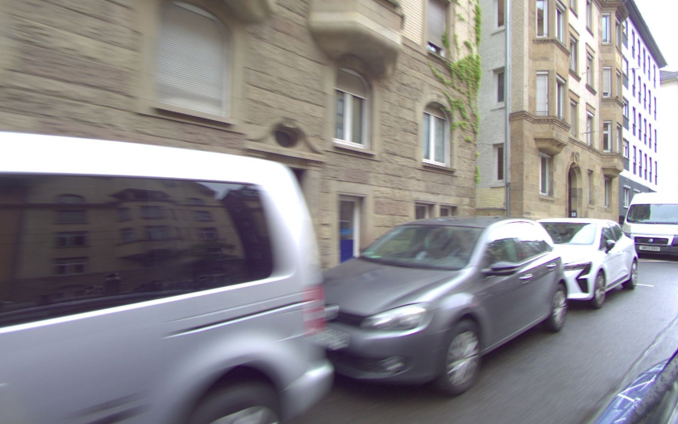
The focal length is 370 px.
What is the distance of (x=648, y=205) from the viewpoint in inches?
596

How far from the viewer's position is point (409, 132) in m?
10.3

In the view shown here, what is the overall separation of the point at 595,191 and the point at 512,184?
993cm

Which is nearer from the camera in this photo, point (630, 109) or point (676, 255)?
point (676, 255)

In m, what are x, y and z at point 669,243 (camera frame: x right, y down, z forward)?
(11.36, 1.06, 13.17)

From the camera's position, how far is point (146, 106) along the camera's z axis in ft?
19.0

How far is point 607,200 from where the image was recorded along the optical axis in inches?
918

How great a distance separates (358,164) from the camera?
895 centimetres

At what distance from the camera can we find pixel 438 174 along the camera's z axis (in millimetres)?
11204

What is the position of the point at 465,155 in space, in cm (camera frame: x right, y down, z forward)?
(408, -174, 1221)

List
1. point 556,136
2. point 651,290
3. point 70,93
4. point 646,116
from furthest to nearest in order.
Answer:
point 646,116 → point 556,136 → point 651,290 → point 70,93

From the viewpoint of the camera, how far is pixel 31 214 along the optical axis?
4.67 ft

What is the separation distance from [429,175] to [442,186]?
72 centimetres

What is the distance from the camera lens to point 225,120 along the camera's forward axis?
661 centimetres

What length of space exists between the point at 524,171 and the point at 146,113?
566 inches

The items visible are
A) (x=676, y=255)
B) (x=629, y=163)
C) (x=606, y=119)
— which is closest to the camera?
(x=676, y=255)

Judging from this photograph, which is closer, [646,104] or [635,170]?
[635,170]

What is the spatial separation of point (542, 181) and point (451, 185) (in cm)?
729

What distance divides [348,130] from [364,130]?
0.51 metres

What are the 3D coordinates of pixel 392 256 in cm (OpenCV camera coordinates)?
(67, 53, 467)

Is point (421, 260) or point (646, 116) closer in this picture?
point (421, 260)

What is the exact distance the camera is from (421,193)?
10.6 m

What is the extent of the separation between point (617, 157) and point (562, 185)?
809cm
